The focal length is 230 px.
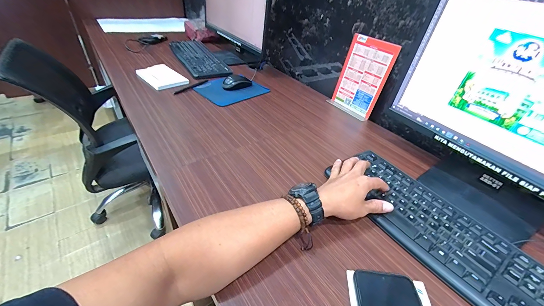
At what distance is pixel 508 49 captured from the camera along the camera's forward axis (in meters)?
0.383

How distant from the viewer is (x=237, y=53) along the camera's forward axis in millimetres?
1088

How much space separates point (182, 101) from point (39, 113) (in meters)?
2.303

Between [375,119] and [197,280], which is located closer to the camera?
[197,280]

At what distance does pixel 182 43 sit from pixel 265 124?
29.62 inches

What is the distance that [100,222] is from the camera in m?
1.197

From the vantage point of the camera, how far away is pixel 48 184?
1.406m

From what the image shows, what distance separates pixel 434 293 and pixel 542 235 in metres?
0.282

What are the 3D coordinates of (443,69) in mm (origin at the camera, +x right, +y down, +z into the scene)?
(342, -167, 466)

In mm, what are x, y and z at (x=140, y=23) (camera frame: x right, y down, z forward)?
(-819, -808, 1449)

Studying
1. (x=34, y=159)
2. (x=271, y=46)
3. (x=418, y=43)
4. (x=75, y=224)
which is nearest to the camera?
(x=418, y=43)

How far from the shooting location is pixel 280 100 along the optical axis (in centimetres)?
75.5

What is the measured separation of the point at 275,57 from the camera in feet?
3.403

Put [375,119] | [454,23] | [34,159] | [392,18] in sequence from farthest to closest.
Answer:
1. [34,159]
2. [375,119]
3. [392,18]
4. [454,23]

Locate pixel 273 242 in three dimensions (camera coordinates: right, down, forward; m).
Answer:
(0.002, 0.123, 0.320)

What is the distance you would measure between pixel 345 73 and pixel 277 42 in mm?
382

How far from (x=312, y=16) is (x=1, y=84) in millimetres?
1621

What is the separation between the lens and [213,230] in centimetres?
29.2

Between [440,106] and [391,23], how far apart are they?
279 millimetres

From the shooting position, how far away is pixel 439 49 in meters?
0.462

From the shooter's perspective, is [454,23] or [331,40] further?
[331,40]

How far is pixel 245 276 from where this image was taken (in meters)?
0.316

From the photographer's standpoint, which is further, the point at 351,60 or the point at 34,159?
the point at 34,159
